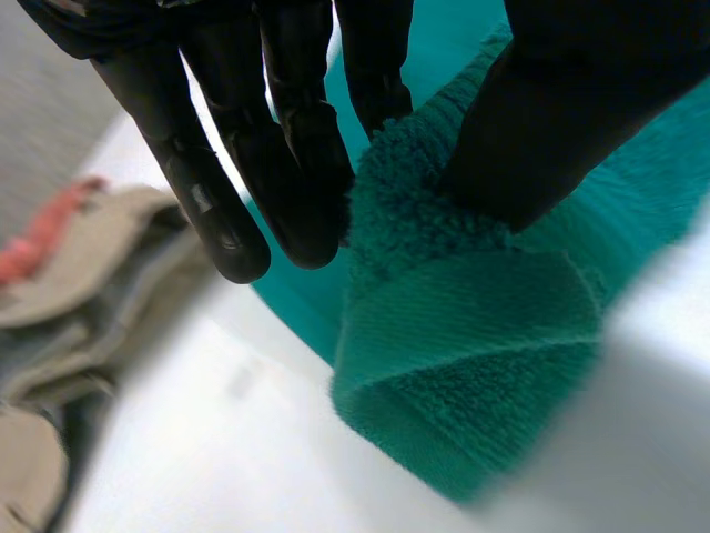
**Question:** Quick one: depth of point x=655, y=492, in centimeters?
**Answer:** ~16.9 cm

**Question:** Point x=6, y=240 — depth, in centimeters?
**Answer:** ~63.3 cm

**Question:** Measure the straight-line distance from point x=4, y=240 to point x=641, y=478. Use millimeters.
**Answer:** ~789 mm

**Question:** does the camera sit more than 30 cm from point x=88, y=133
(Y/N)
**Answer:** Y

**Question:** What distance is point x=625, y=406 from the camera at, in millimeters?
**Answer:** ~184 mm

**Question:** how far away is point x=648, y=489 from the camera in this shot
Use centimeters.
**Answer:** ~17.0 cm

